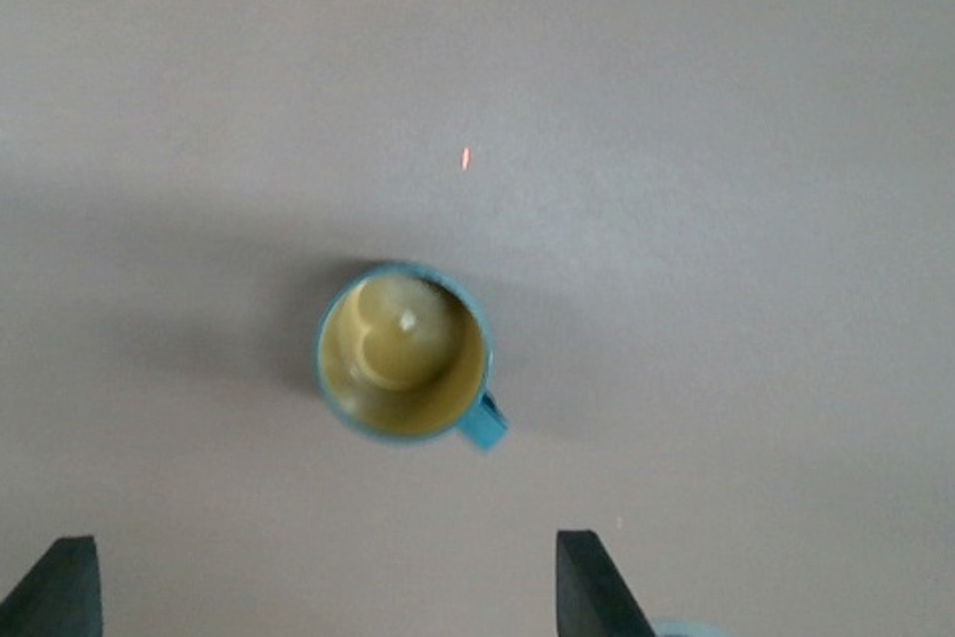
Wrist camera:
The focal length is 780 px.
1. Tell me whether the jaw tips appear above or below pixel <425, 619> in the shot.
The jaw tips appear above pixel <425, 619> in the shot.
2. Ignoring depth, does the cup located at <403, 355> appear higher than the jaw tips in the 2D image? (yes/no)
Yes.
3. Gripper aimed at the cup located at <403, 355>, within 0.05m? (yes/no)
yes
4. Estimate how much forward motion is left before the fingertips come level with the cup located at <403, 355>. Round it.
I'd say 0.28m.
